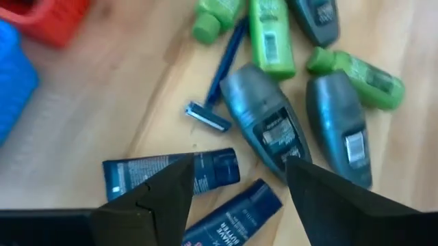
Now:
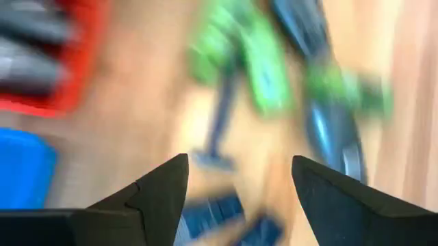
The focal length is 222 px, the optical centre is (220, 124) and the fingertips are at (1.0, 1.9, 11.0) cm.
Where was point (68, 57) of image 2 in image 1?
out of view
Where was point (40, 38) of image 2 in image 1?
out of view
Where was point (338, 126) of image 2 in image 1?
[342, 101]
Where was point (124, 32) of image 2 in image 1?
out of view
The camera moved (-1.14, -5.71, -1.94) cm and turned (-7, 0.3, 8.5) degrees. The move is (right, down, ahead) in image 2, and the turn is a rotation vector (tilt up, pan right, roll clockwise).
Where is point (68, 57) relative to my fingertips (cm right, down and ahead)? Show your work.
In image 1: out of view, so can't triangulate
Depth ≈ 18.1 cm
Right of the camera ≈ -12.6 cm
Down from the camera ≈ -5.6 cm
From the fingertips = (right, down, depth) − fingertips = (-12.6, -5.6, 18.1) − (1.0, 1.9, 11.0) = (-13.6, -7.5, 7.1) cm
Between the fingers? no
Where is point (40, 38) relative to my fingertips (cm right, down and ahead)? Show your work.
In image 1: out of view, so can't triangulate
Depth ≈ 16.3 cm
Right of the camera ≈ -13.4 cm
Down from the camera ≈ -6.4 cm
From the fingertips = (right, down, depth) − fingertips = (-13.4, -6.4, 16.3) − (1.0, 1.9, 11.0) = (-14.4, -8.3, 5.3) cm
Between the fingers? no
